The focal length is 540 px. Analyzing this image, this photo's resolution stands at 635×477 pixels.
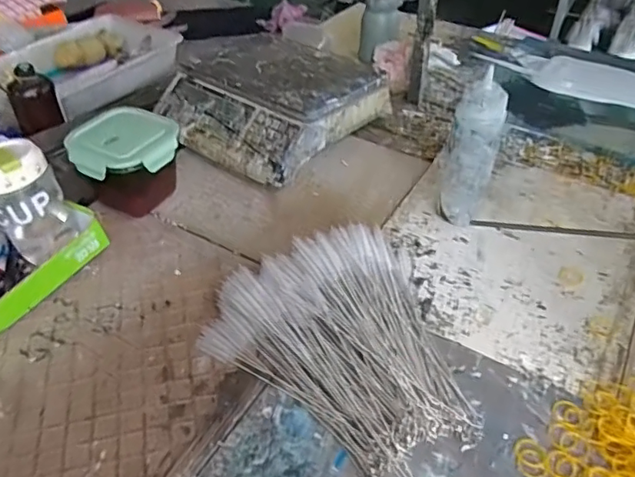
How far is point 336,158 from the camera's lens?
910 mm

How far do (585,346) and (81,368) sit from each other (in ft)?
1.883

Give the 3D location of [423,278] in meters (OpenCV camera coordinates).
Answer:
(0.138, 0.053, 0.706)

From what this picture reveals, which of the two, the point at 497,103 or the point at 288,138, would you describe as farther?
the point at 288,138

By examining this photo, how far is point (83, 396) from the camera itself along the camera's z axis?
1.890 feet

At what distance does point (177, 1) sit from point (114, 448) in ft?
4.755

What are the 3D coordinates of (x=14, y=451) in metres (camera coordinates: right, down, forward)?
(-0.296, 0.207, 0.527)

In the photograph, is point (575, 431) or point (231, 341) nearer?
point (575, 431)

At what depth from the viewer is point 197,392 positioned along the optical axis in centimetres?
58.1

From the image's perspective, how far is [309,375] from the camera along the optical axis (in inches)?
22.04

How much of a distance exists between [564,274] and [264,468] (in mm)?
455

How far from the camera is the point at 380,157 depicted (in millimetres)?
908

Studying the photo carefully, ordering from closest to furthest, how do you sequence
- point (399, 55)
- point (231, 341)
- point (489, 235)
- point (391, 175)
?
point (231, 341)
point (489, 235)
point (391, 175)
point (399, 55)

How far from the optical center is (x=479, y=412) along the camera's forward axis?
0.560 m

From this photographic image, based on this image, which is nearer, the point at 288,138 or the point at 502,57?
the point at 288,138

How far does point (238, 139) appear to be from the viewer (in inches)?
33.13

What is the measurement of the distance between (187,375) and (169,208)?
29.6 cm

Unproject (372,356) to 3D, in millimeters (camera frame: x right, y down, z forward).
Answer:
(57, 121, 556)

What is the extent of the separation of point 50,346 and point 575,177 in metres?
0.804

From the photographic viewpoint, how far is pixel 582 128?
0.970 meters

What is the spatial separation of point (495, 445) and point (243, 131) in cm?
56.4

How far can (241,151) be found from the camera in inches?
32.75

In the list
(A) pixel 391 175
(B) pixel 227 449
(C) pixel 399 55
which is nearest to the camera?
(B) pixel 227 449
